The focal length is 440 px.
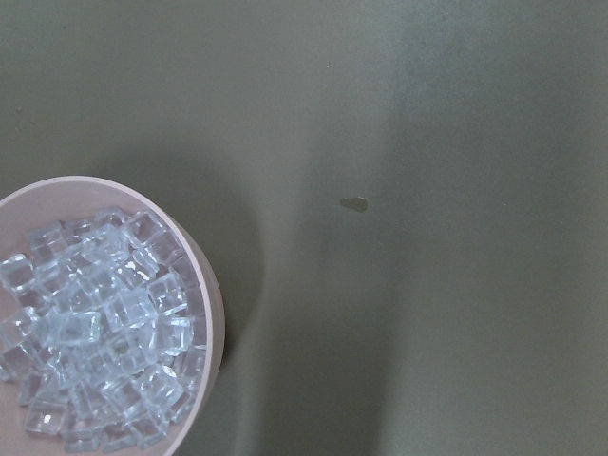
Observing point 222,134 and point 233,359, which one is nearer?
point 233,359

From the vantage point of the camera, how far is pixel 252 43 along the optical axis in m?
0.379

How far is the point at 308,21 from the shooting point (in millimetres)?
371

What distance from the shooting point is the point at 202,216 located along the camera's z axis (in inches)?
14.51

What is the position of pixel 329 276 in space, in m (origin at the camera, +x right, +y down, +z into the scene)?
(0.019, 0.039, 0.343)

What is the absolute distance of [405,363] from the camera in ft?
1.064

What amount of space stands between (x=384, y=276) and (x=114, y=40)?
0.325 m

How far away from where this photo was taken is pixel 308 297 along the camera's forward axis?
0.344 metres

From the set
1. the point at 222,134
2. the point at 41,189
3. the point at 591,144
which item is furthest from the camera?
the point at 222,134

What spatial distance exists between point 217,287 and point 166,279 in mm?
36

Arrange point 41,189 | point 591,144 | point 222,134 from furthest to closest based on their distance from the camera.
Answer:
point 222,134
point 591,144
point 41,189

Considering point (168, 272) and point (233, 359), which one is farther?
point (233, 359)

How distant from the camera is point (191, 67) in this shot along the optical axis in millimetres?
387

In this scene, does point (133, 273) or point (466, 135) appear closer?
point (133, 273)

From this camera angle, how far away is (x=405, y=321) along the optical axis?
32.8cm

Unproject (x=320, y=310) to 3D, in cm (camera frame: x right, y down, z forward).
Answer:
(1.2, 6.5, 34.1)

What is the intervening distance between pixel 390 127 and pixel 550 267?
0.510 feet

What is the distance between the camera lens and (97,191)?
0.300 metres

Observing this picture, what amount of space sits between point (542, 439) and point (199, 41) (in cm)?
41.2

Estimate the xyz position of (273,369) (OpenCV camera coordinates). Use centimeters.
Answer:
(-2.5, 11.1, 34.2)

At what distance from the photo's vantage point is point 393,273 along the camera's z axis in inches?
13.13

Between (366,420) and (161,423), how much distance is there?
146mm

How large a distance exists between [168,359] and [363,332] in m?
0.142
